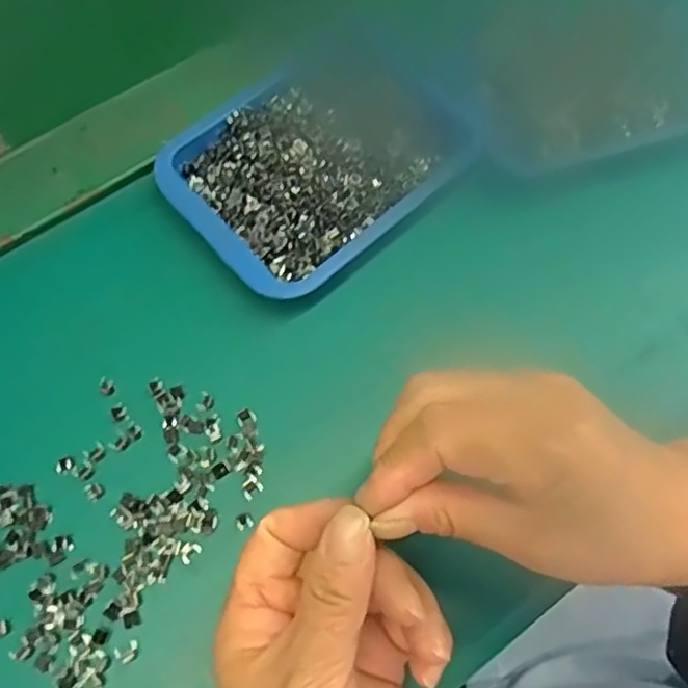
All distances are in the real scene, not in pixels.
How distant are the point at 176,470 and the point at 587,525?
18.6 centimetres

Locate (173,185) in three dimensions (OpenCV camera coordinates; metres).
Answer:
(-0.089, -0.083, 0.348)

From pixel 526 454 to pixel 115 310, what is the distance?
228mm

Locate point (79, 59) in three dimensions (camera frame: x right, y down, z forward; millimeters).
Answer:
(-170, -183, 428)

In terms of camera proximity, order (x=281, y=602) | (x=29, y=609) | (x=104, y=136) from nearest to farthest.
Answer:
1. (x=281, y=602)
2. (x=29, y=609)
3. (x=104, y=136)

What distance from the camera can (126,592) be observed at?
293 mm

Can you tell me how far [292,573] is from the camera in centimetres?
24.3

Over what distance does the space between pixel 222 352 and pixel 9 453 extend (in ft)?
0.360

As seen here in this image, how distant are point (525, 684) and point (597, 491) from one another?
0.261 metres

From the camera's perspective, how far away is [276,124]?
36.3 cm

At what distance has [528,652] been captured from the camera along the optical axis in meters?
0.455

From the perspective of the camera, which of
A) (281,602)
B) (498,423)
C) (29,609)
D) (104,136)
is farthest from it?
(104,136)

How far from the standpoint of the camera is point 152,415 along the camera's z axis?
1.060 feet

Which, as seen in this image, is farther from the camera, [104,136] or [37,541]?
[104,136]

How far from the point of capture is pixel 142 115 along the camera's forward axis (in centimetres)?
38.7

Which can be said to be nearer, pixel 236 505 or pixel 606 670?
pixel 236 505

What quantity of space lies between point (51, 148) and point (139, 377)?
0.146m

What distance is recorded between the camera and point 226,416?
12.66 inches

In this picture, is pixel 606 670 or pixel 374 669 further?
pixel 606 670

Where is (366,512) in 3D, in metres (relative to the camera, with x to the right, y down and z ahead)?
(0.008, 0.057, 0.226)

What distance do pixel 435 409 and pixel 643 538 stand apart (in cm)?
7.7

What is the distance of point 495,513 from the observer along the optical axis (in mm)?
220

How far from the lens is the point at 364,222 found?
0.348 meters
